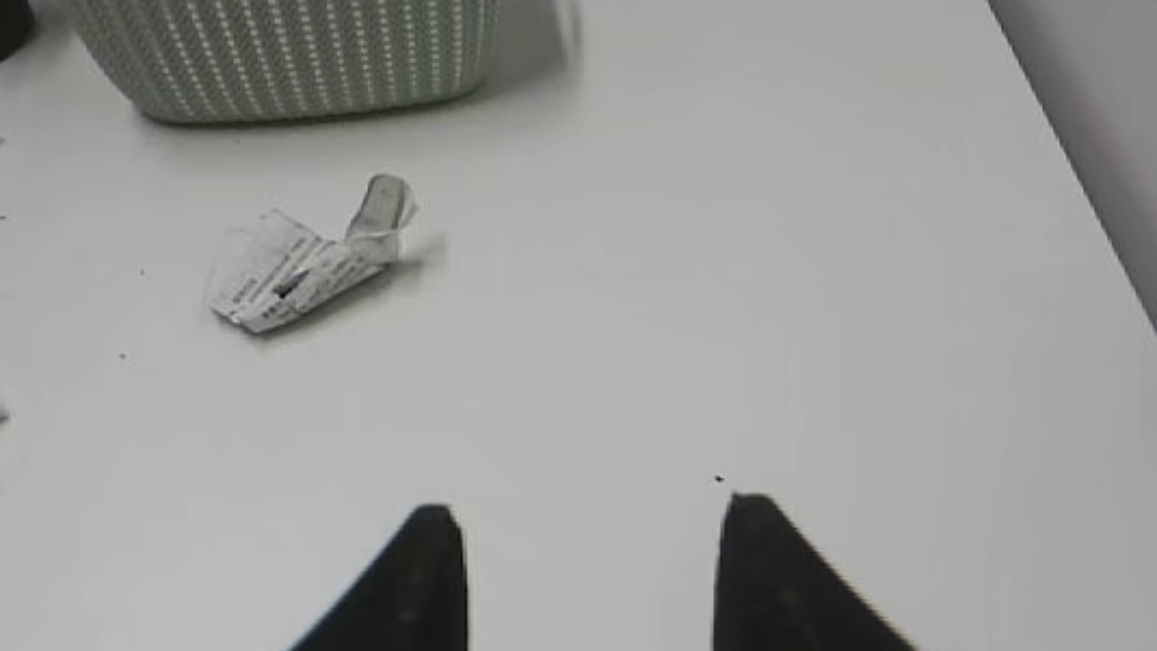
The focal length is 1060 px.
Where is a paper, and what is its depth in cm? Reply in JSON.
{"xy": [280, 271], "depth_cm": 42.9}
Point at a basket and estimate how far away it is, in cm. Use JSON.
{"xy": [225, 1], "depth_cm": 44.2}
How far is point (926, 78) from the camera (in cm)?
53.7
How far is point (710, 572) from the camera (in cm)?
36.6
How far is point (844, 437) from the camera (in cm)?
40.1
